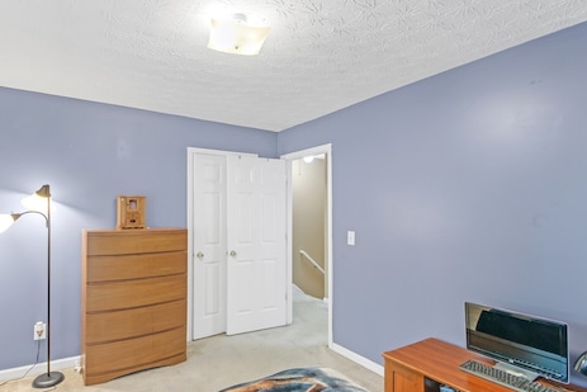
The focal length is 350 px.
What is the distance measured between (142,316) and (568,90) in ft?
11.1

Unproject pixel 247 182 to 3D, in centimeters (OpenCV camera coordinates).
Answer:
(-56, -17, 408)

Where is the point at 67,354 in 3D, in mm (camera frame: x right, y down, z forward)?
(-2048, 1431, 2962)

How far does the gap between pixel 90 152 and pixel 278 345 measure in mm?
2693

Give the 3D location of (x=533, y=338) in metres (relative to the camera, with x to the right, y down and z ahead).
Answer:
(1.30, 0.78, 2.12)

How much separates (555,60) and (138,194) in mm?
3402

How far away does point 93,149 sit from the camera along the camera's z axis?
10.2 feet

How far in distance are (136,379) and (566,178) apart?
3311 millimetres

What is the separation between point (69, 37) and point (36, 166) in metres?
1.47

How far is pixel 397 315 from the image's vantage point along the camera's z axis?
9.90 ft

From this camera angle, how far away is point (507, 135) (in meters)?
2.37

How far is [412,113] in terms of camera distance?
2.93 m

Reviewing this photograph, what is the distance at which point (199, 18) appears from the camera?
5.85 ft

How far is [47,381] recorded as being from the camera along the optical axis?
8.66 ft

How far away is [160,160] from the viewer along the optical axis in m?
3.53

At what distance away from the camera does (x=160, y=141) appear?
11.6ft

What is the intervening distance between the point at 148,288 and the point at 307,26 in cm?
244

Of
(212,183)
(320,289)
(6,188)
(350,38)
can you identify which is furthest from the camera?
(320,289)

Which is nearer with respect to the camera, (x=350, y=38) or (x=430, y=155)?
(x=350, y=38)

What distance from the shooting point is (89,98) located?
119 inches

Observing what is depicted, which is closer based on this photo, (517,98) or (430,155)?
(517,98)

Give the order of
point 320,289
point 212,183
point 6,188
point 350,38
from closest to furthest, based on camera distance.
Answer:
point 350,38
point 6,188
point 212,183
point 320,289

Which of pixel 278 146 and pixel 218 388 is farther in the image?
pixel 278 146
